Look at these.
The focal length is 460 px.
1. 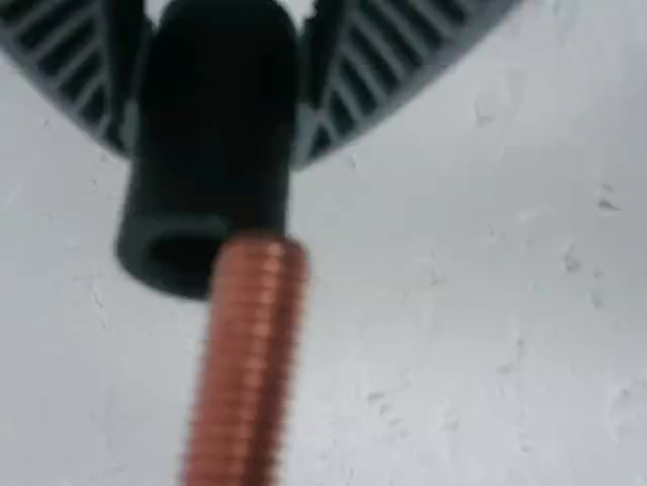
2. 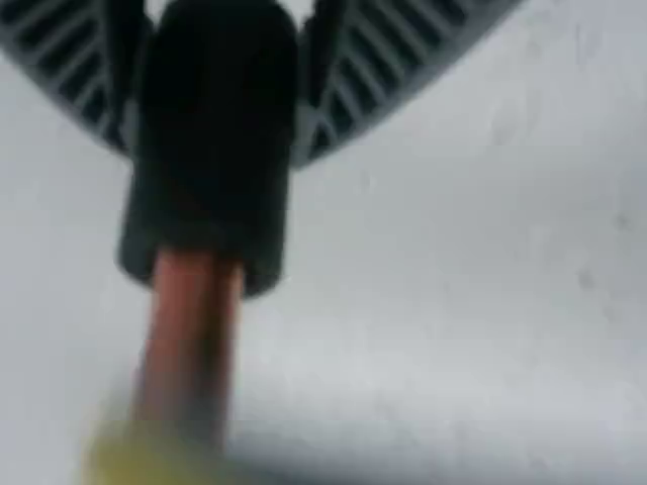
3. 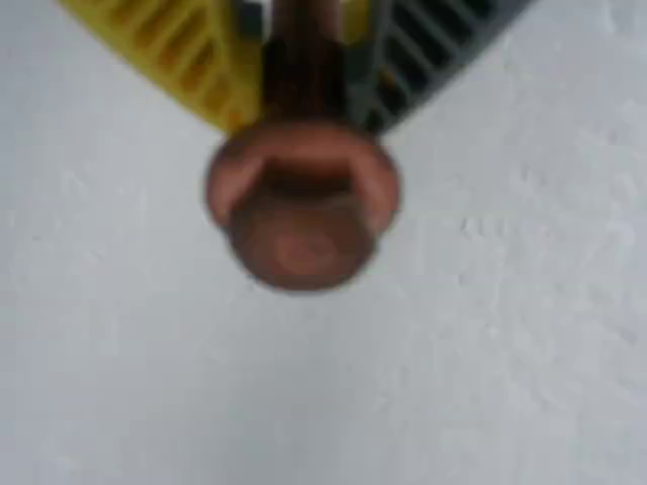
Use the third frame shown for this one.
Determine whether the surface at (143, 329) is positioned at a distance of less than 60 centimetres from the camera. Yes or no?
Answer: yes
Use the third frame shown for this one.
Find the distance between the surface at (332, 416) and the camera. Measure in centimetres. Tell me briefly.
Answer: The surface at (332, 416) appears at a camera distance of 26.1 centimetres.
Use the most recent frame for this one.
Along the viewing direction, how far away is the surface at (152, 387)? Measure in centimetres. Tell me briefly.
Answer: The surface at (152, 387) has a depth from the camera of 24.4 centimetres.
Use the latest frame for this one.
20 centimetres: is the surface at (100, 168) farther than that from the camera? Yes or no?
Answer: yes
